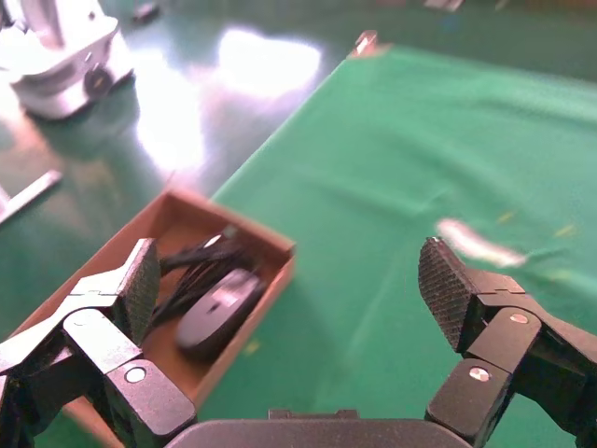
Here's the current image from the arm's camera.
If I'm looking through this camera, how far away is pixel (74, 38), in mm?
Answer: It's about 2260 millimeters away.
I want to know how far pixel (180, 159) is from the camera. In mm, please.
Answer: Looks like 2071 millimeters.
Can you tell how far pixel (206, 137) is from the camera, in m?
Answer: I'd say 2.177 meters.
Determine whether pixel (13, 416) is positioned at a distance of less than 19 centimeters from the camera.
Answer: Yes.
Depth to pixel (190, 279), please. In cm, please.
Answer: Estimated at 45.0 centimeters.
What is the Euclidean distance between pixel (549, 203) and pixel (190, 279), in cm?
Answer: 45.3 centimeters
